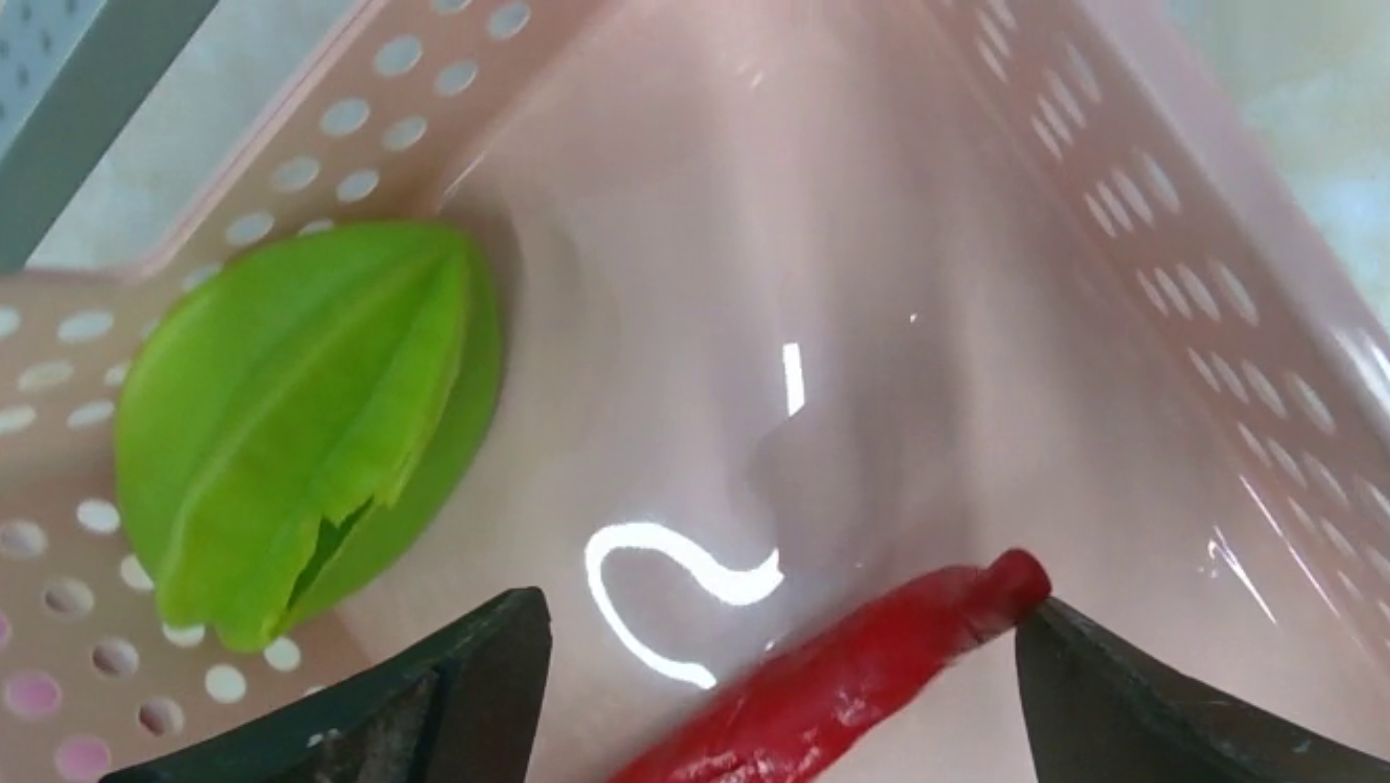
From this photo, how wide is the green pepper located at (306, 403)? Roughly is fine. 9 cm
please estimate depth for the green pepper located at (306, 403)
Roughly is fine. 16 cm
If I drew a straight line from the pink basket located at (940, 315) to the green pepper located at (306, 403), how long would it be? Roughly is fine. 12 cm
